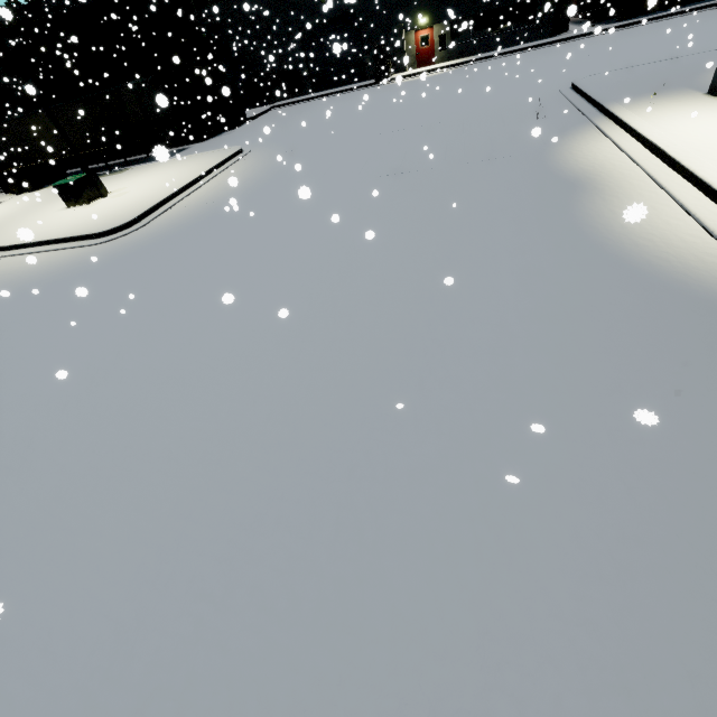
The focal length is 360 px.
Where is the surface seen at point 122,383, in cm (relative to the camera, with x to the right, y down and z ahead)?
(-390, 42, 592)

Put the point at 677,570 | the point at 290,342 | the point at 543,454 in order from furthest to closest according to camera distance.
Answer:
the point at 290,342 → the point at 543,454 → the point at 677,570

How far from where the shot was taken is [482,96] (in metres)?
17.2

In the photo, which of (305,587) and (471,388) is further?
(471,388)

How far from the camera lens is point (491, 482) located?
3.47 meters

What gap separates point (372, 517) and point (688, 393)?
3497 millimetres

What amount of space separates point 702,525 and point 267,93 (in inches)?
1551

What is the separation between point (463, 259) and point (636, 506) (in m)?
4.73

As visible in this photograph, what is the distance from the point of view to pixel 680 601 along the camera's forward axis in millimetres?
2570

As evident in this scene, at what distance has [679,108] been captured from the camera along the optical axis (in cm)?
949

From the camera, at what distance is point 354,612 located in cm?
291

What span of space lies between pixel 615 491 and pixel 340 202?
374 inches

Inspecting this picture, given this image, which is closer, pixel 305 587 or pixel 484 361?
pixel 305 587

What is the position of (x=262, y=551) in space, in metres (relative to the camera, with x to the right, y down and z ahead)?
(-0.92, 1.85, 3.43)

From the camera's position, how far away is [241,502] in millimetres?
3863

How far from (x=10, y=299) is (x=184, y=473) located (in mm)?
9924

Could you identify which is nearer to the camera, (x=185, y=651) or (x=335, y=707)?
(x=335, y=707)

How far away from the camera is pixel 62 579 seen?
363 cm

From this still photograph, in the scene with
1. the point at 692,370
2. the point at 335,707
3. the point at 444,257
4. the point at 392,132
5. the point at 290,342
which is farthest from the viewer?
the point at 392,132

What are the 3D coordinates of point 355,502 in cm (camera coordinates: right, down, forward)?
(-3, 144, 360)

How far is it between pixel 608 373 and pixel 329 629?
3.89m

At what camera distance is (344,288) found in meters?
6.71

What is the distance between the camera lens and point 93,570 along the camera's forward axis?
11.9 ft
